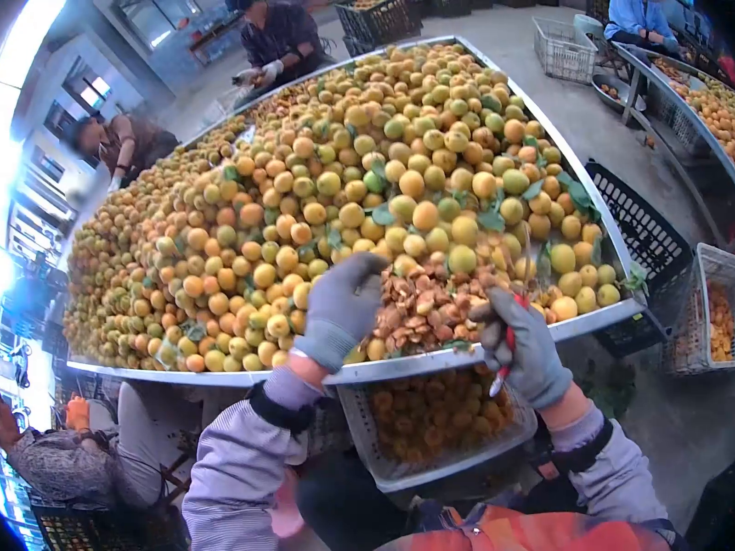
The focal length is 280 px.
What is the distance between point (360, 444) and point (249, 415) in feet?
1.24

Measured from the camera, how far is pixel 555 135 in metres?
0.45

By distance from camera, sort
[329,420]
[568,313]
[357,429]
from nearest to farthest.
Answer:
1. [568,313]
2. [357,429]
3. [329,420]

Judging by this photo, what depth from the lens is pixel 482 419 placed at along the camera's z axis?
568mm

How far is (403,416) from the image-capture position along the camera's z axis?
2.057ft

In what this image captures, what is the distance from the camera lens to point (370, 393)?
70.2 cm

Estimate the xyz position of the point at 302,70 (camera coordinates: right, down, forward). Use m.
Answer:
(-0.317, -1.020, 1.110)

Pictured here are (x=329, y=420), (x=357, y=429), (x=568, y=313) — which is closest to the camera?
(x=568, y=313)

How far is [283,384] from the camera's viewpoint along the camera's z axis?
0.23m

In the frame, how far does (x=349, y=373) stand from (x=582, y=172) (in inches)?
22.25

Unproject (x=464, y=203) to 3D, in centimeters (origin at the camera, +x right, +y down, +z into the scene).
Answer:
(16.9, -12.5, 46.2)

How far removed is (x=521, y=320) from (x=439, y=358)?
142mm

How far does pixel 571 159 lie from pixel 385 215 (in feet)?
1.34

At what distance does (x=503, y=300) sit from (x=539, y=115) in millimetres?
518

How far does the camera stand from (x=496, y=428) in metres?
0.55

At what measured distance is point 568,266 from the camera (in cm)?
37.6

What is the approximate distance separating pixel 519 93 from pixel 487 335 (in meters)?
0.64

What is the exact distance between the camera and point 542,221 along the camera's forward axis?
1.351 ft

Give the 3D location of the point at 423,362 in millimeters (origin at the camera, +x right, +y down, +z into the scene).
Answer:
(77, 118, 369)

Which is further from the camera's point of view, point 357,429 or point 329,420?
point 329,420

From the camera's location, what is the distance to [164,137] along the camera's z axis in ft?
4.49

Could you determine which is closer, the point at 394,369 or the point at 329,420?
the point at 394,369
